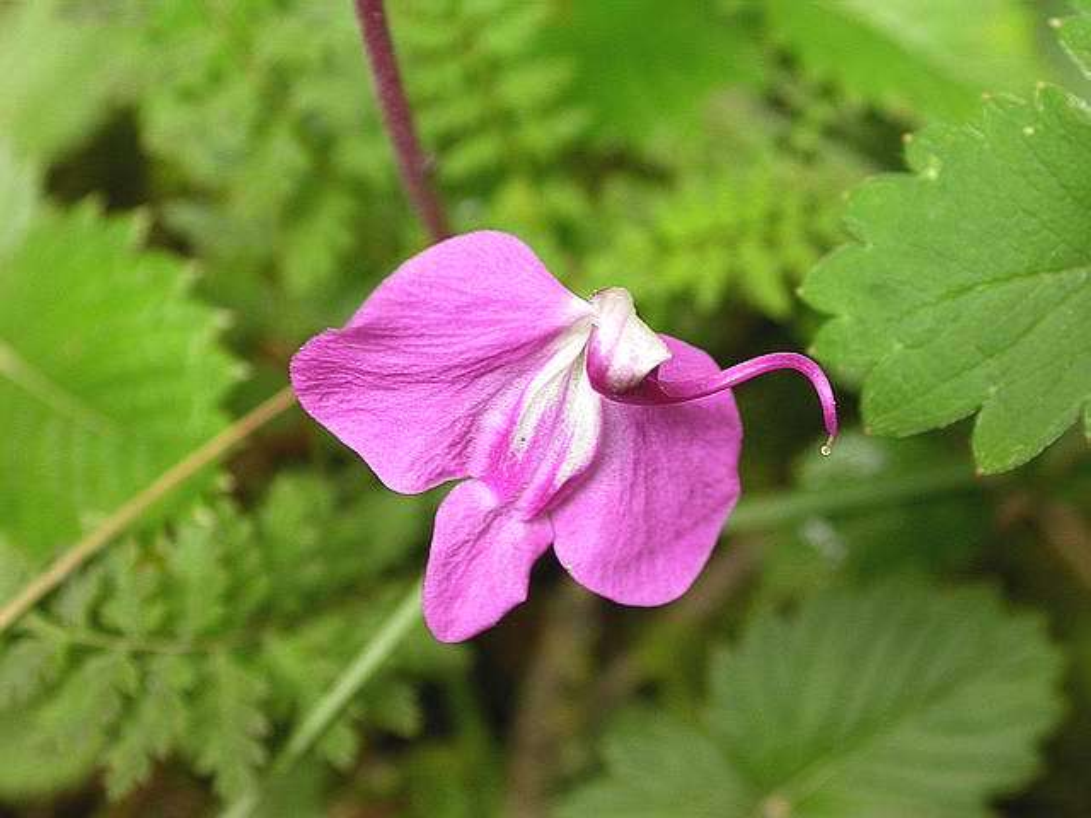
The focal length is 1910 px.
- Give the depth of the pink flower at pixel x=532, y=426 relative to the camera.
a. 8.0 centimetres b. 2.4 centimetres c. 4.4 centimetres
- a
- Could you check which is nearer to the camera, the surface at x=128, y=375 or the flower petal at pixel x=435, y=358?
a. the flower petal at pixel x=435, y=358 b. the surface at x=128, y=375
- a
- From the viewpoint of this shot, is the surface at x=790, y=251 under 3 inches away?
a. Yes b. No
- b
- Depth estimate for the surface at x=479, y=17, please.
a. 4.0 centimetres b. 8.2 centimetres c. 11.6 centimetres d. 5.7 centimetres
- c
